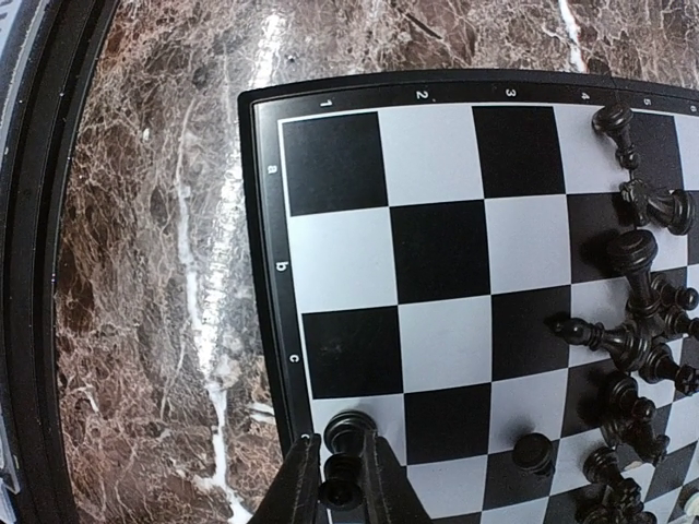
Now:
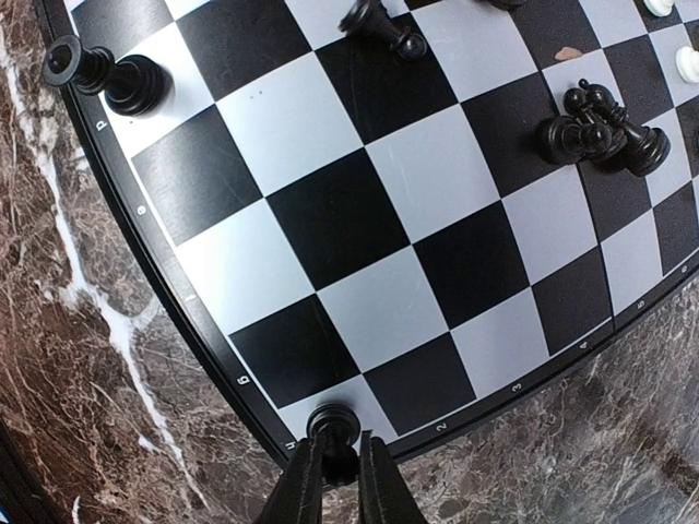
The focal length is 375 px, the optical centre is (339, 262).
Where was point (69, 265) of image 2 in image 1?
[214, 468]
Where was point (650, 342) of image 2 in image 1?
out of view
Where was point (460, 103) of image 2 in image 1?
[549, 495]
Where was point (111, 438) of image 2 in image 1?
out of view
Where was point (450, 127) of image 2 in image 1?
[535, 507]
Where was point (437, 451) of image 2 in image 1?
out of view
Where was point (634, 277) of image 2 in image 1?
out of view
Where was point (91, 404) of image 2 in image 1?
out of view
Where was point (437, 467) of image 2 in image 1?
out of view
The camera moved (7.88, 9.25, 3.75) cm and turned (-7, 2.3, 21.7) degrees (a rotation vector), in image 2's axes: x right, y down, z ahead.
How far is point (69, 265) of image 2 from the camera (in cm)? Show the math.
Same point in image 1: (214, 468)
Lens distortion: too large to triangulate
Depth ≈ 12.2 cm
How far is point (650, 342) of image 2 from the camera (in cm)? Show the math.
Same point in image 1: out of view, so can't triangulate
Depth ≈ 14.2 cm
